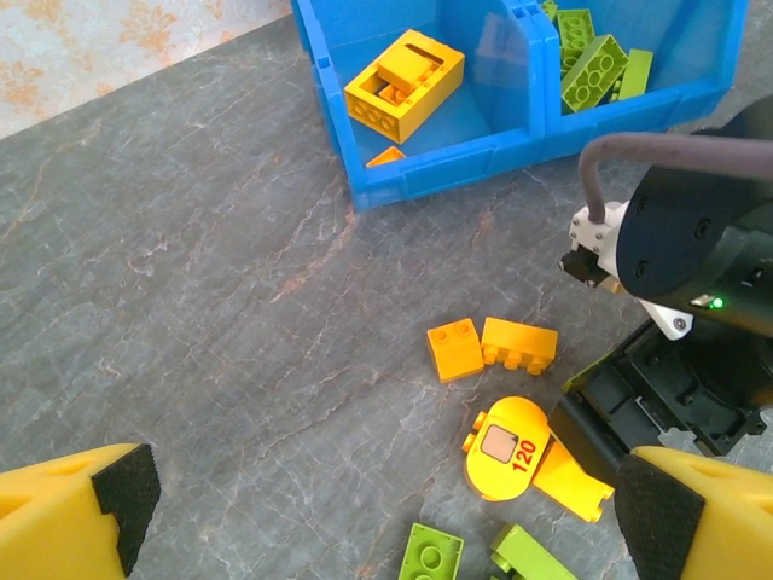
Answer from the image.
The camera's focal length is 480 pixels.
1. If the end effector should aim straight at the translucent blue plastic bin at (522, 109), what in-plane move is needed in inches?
4.0 inches to the right, 1.6 inches up.
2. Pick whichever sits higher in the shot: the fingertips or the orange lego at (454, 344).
The orange lego at (454, 344).
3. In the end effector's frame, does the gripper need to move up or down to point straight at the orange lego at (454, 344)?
Down.
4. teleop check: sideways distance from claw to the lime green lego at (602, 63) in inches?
7.3 inches to the right.
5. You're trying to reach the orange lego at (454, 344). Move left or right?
Right.
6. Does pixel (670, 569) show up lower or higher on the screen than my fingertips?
Lower.
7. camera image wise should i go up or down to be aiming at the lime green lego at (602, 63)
Up.
